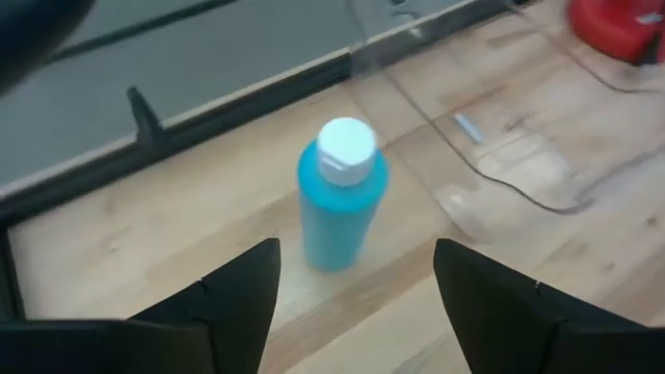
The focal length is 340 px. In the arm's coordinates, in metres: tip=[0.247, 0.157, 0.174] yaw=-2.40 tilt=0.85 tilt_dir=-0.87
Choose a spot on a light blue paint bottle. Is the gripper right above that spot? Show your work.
Light blue paint bottle: at (343, 165)
Going straight down, the gripper lands at: (337, 324)
Gap right in the image ≈ -0.004 m
Gap up in the image ≈ 0.049 m
Image right, in the arm's axes = (cos(yaw), sin(yaw)) = (cos(-2.40), sin(-2.40)) = (-0.737, -0.675)
Image up, in the arm's axes = (-sin(yaw), cos(yaw)) = (0.675, -0.737)
Move = gap right * image right + gap up * image up = -0.004 * (-0.737, -0.675) + 0.049 * (0.675, -0.737) = (0.036, -0.033) m
Target = tip + move = (0.247, 0.157) + (0.036, -0.033) = (0.283, 0.124) m
Distance to move = sqrt(0.036^2 + (-0.033)^2) = 0.049 m
Lined up (within 0.02 m)? 0.049 >= 0.02, so no
